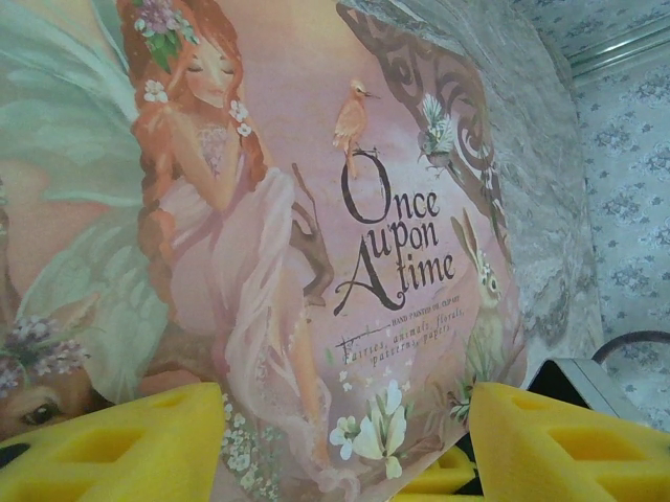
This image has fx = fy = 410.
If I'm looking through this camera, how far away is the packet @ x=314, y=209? Around 13.0 cm.
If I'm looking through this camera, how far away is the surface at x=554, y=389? Around 14.8 cm.
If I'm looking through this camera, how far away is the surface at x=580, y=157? Around 62.5 cm.
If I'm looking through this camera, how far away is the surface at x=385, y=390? Around 13.6 cm.
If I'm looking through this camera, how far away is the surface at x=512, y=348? Around 17.6 cm.
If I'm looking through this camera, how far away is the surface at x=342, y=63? Around 13.9 cm.
